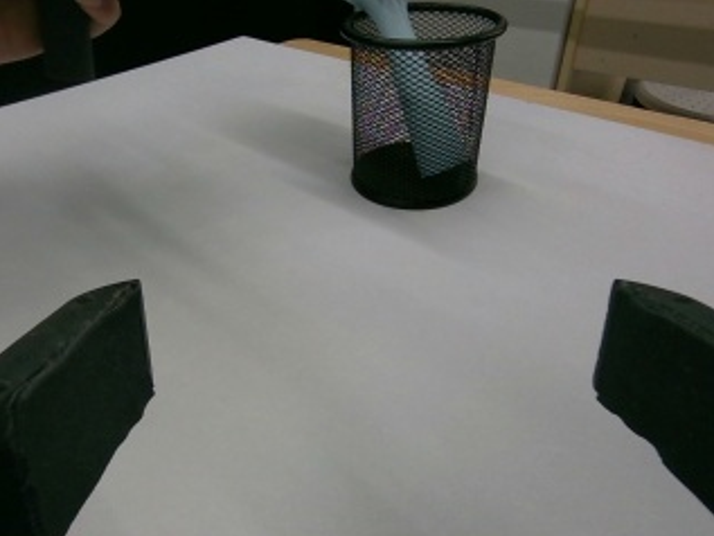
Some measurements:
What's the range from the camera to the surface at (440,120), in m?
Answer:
About 0.271 m from the camera.
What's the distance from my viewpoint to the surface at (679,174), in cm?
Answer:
It's 32.8 cm away.
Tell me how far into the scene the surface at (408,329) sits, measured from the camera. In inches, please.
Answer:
8.8 in.
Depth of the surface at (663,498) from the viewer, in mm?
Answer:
The camera is 164 mm from the surface at (663,498).
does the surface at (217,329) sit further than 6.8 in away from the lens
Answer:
Yes.
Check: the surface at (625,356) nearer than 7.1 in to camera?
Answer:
Yes.
